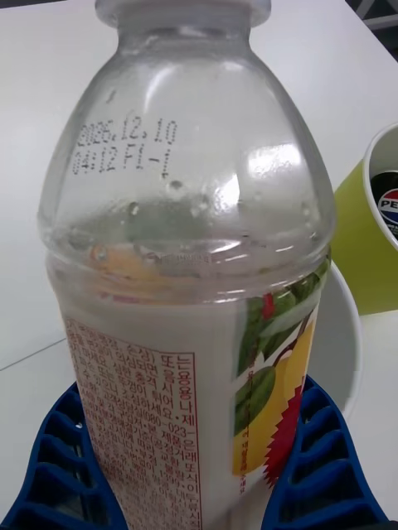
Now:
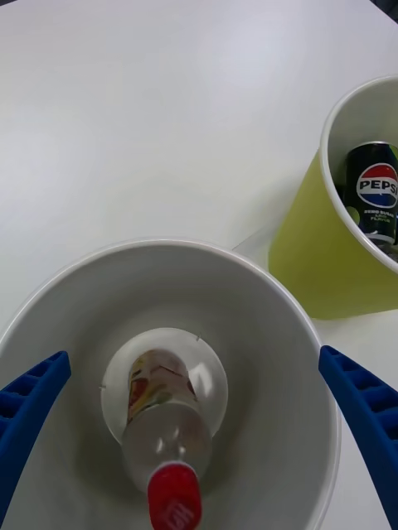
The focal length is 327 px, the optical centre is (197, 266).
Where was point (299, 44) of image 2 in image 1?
[333, 83]
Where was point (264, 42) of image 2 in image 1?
[304, 76]
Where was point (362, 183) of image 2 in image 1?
[383, 202]
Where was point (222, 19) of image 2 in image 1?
[271, 49]
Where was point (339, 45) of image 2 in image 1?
[366, 91]
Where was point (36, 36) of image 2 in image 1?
[108, 31]
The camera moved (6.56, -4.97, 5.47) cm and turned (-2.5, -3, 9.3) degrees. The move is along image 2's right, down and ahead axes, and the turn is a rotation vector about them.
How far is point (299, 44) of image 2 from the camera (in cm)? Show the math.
In image 1: (333, 83)
Lens distortion: small
Corrected for the turn = (333, 83) rotated by (2.5, 3, -9.3) degrees = (323, 37)
Parallax in x = 323 - 299 = 24 px
Pixels from centre = 323 - 197 = 126 px
Depth = (focal length * move right - pixels from centre * move ahead) / parallax = (327 * 6.56 - 126 * 5.47) / 24 = (2145.12 - 689.22) / 24 = 1455.9 / 24 = 60.7 cm
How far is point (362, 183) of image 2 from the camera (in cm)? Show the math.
In image 1: (383, 202)
Lens distortion: small
Corrected for the turn = (383, 202) rotated by (2.5, 3, -9.3) degrees = (394, 153)
Parallax in x = 394 - 362 = 32 px
Pixels from centre = 394 - 197 = 197 px
Depth = (focal length * move right - pixels from centre * move ahead) / parallax = (327 * 6.56 - 197 * 5.47) / 32 = (2145.12 - 1077.59) / 32 = 1067.53 / 32 = 33.4 cm
